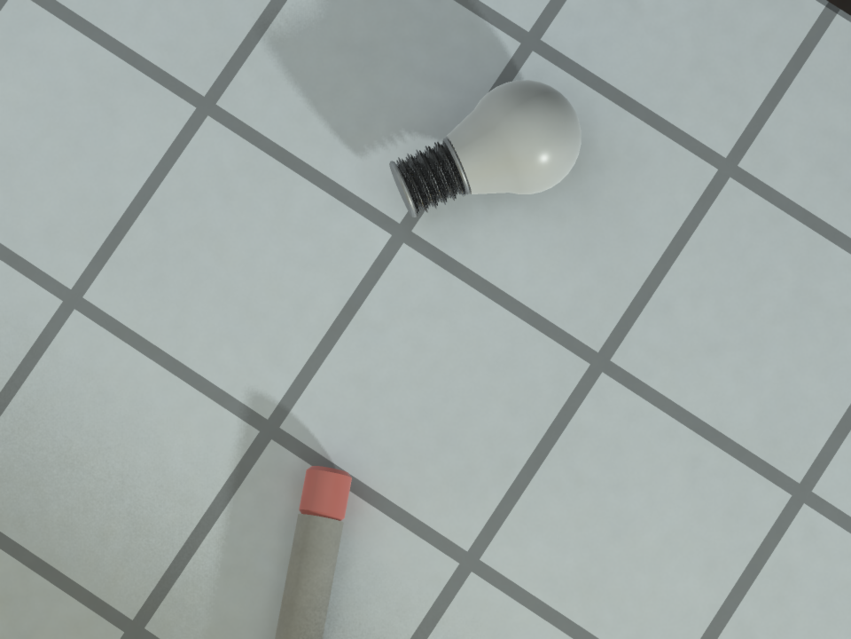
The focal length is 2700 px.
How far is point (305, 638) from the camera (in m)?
0.583
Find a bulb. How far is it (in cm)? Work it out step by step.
Position in the image: (496, 148)
Edge pixels: (399, 190), (576, 114)
Apparent size = sqrt((576 - 399)^2 + (190 - 114)^2) = 193 px
True size: about 4.2 cm
Distance from the camera = focal length * true size / apparent size = 2700 * 4.2 / 193 = 58.8 cm
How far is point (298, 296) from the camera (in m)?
0.605
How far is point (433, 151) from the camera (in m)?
0.596
